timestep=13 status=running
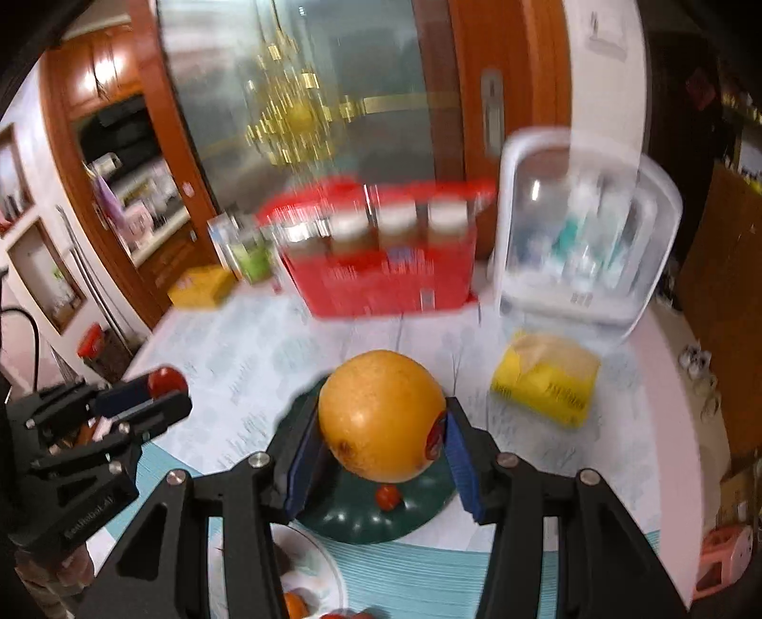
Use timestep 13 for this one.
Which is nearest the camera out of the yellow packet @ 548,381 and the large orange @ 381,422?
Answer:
The nearer to the camera, of the yellow packet @ 548,381 and the large orange @ 381,422, is the large orange.
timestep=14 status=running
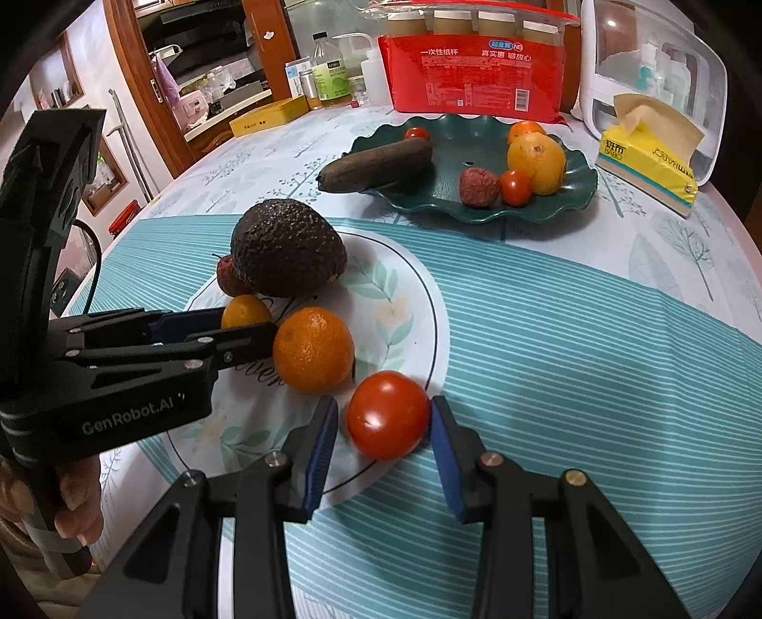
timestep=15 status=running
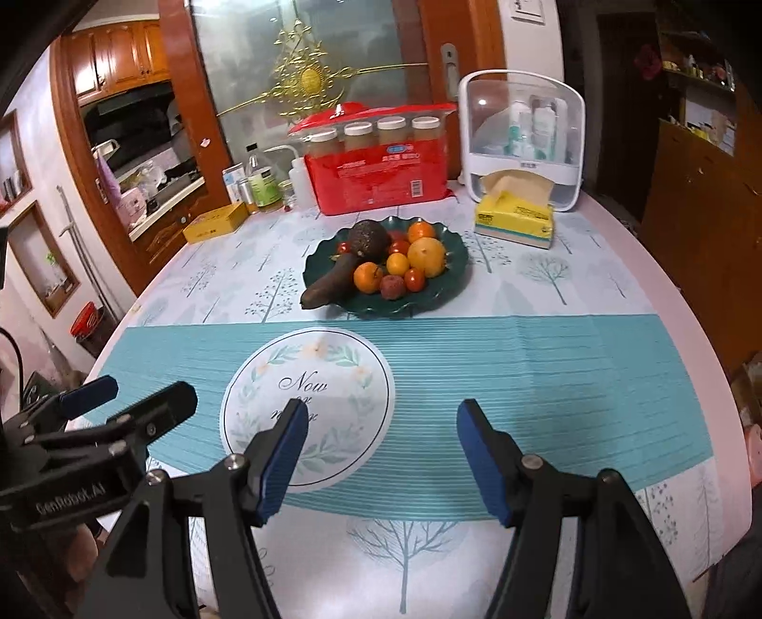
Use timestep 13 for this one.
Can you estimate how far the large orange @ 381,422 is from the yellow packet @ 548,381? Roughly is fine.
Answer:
The distance of the yellow packet @ 548,381 from the large orange @ 381,422 is about 29 cm.
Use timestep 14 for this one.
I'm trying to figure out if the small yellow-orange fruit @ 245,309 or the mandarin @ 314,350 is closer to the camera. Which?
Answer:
Looking at the small yellow-orange fruit @ 245,309 and the mandarin @ 314,350, what sits nearer the lens is the mandarin.
